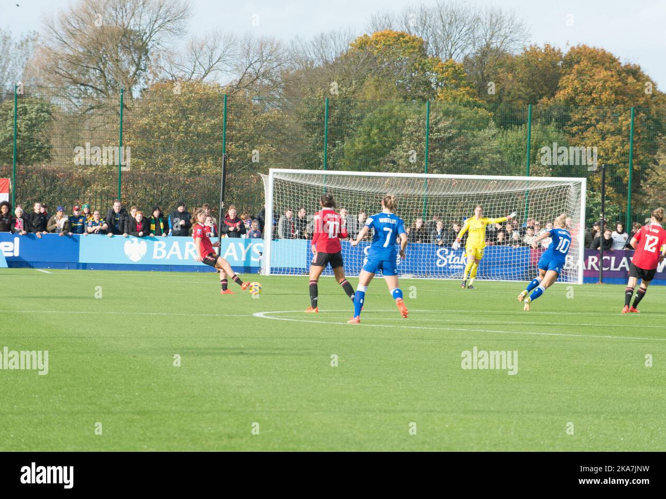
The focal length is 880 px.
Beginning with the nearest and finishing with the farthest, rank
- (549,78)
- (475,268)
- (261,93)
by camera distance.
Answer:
(475,268)
(261,93)
(549,78)

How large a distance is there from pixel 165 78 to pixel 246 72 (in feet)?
14.9

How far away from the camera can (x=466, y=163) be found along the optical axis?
33552mm

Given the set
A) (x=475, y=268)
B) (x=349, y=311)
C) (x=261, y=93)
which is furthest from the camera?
(x=261, y=93)

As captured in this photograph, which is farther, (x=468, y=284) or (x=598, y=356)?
(x=468, y=284)

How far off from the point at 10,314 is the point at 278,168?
19494mm

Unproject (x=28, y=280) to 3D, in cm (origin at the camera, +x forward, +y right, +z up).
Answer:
(2177, -750, -77)

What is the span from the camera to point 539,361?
392 inches

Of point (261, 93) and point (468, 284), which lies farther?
point (261, 93)

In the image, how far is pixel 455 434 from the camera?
6.04 metres

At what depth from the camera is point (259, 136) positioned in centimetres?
3522

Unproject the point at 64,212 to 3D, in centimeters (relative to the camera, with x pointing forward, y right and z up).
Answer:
(3174, -962, 132)

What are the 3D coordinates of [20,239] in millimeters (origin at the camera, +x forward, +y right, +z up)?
(28412, -10040, 319)

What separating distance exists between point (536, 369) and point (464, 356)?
3.41 feet

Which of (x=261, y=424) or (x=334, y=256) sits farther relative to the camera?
(x=334, y=256)

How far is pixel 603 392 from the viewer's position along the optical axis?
7.96 m

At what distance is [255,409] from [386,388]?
1510 mm

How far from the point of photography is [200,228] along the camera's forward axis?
20.1 meters

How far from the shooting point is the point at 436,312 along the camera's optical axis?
53.6ft

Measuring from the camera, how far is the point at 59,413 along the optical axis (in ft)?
21.4

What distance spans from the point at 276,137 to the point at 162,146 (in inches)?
178

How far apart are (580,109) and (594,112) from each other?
27.8 inches

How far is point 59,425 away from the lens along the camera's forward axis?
6121mm
